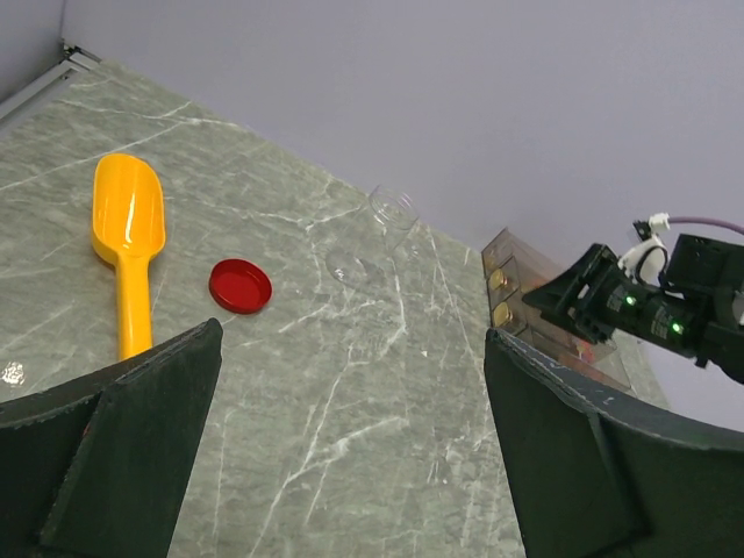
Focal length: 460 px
Determine the physical width of the red lid at (238, 284). In cm, please. Return JSON. Answer: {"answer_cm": 6.6}
Which is closer to the camera if you compare the red lid at (238, 284) and the yellow scoop at (128, 227)? Return JSON. Answer: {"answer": "yellow scoop"}
